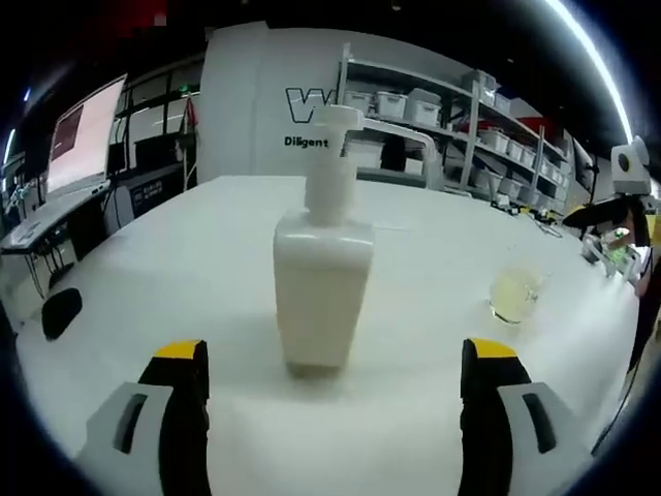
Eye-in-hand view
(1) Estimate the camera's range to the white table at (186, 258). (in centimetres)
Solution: about 29.5 cm
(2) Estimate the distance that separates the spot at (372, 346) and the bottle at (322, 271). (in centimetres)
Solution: about 11.6 cm
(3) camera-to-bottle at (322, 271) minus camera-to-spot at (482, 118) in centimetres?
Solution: about -214.3 cm
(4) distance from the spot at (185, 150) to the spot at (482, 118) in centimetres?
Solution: about 405.6 cm
